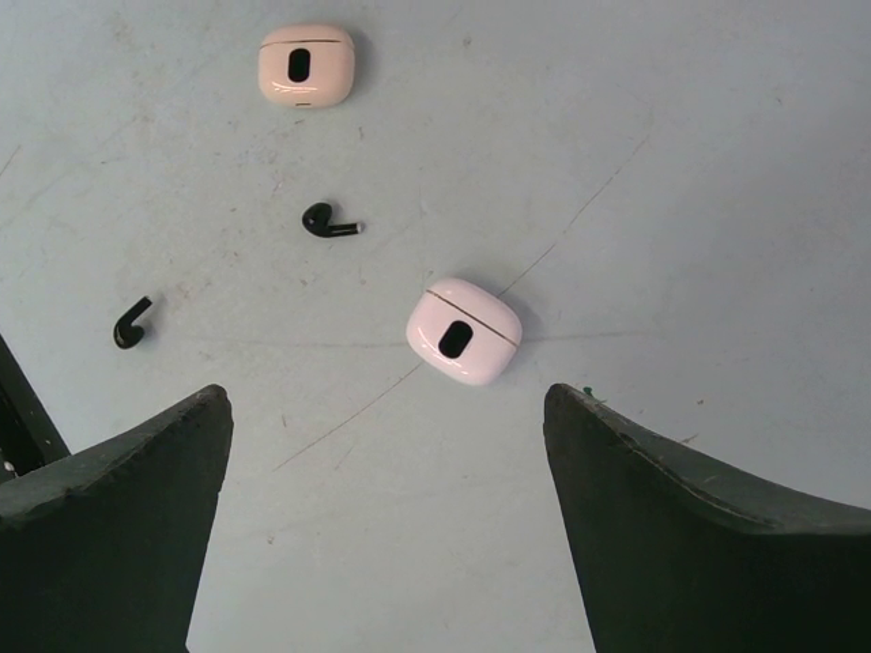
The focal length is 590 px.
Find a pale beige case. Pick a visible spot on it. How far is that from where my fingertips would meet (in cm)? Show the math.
Where the fingertips would meet: at (384, 398), depth: about 14.9 cm
Pale beige case: at (320, 89), depth: about 31.4 cm
Ahead = object depth - fingertip depth = 31.4 - 14.9 = 16.5 cm
Right of the fingertips: about -3.5 cm
Down from the fingertips: about -14.6 cm
Straight-line distance = sqrt(ahead^2 + right^2 + down^2) = sqrt(16.5^2 + (-3.5)^2 + (-14.6)^2) = 22.3 cm
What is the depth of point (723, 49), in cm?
30.3
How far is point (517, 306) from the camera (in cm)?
30.4
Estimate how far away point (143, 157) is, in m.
0.347
